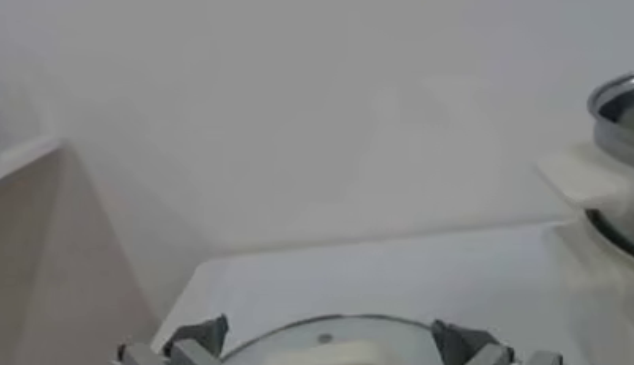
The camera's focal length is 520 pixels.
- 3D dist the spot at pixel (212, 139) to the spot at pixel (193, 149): 0.03 m
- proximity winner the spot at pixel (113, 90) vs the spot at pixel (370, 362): the spot at pixel (370, 362)
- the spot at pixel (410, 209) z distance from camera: 0.70 m
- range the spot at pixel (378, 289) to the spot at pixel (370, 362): 0.22 m
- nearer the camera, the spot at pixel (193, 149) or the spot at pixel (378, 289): the spot at pixel (378, 289)
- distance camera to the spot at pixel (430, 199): 0.69 m
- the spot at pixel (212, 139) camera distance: 0.70 m
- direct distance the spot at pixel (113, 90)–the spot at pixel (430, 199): 0.45 m
